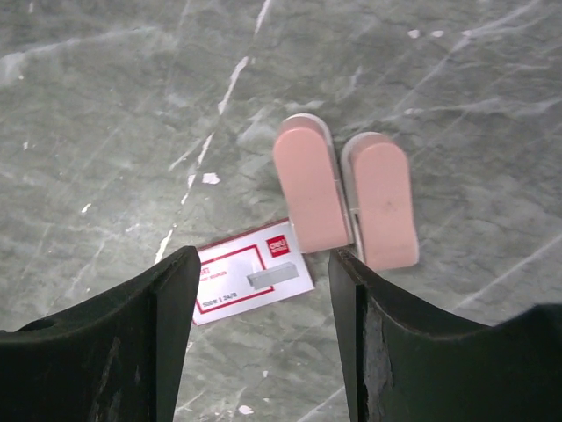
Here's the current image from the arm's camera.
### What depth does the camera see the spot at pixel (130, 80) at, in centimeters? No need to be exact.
19 cm.

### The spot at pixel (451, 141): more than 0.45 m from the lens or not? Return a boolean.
False

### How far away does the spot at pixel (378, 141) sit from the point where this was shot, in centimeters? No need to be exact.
16 cm.

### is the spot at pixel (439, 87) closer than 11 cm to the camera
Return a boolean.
False

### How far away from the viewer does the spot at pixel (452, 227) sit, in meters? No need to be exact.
0.20 m.

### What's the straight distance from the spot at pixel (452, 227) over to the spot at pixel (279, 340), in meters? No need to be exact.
0.11 m.

